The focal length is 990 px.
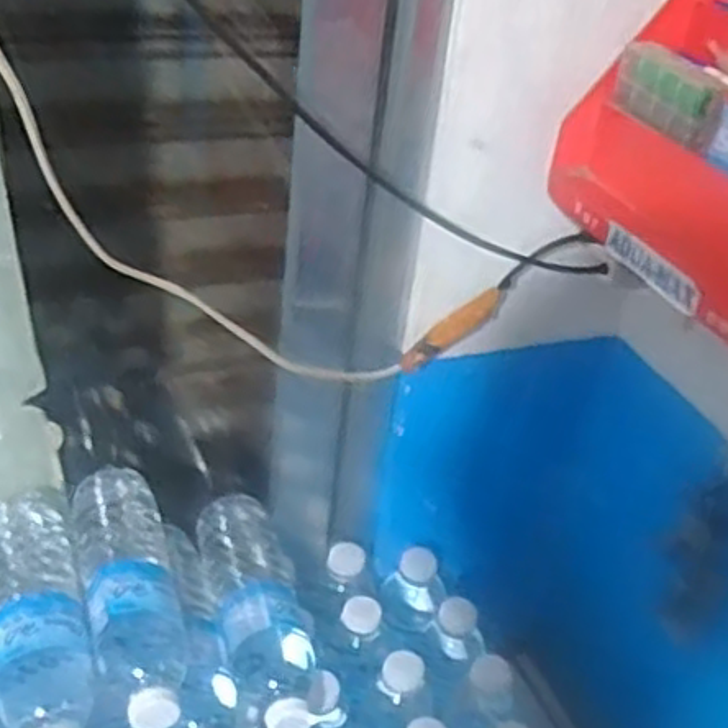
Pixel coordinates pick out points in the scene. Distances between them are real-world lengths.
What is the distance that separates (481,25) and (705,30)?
0.453 feet

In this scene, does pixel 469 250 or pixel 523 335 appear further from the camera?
pixel 523 335

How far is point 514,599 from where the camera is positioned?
92.9cm

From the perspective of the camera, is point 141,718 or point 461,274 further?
point 461,274

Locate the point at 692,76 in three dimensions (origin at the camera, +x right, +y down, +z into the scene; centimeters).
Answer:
(18.7, -16.4, 56.8)

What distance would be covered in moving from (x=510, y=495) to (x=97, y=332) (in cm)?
48.7

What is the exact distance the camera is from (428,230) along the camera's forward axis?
0.710 metres

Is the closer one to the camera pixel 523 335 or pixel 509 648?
pixel 523 335

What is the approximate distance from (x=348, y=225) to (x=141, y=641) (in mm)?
318

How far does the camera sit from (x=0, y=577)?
0.656 meters

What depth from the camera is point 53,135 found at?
32.69 inches

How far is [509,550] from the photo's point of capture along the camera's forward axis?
3.015 ft

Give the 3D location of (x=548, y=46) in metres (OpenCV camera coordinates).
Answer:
(0.121, -0.209, 0.657)

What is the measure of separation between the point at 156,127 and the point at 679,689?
67.2 cm

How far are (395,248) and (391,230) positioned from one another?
0.57 inches

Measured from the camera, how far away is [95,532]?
2.324 feet

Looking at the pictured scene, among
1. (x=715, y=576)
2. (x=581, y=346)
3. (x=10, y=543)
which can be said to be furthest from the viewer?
(x=581, y=346)

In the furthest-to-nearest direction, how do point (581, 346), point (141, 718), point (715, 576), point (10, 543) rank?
point (581, 346), point (715, 576), point (10, 543), point (141, 718)

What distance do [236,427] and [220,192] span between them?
0.875ft

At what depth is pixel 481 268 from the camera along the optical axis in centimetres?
72.4

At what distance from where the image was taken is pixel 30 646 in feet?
2.029

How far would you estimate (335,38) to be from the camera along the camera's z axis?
612 mm

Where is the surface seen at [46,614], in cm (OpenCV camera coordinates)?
(-20.2, 15.9, 62.6)
